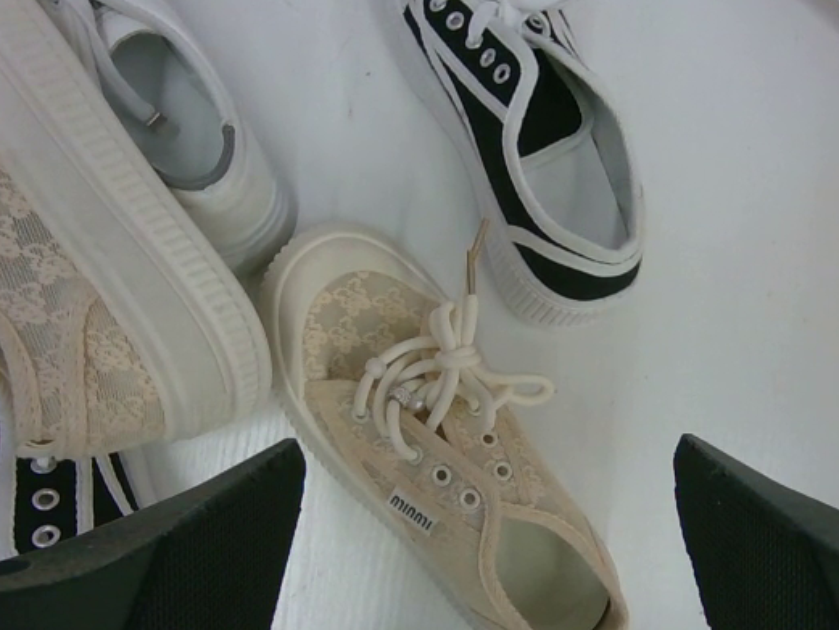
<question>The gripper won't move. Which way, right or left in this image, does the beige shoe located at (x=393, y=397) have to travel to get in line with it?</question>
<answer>Right</answer>
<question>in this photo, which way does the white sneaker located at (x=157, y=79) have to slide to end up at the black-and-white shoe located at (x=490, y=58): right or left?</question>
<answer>Right</answer>
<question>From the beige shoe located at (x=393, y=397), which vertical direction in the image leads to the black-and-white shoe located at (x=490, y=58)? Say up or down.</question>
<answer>Up</answer>
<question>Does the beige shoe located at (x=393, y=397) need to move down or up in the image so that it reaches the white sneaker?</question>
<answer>Up</answer>
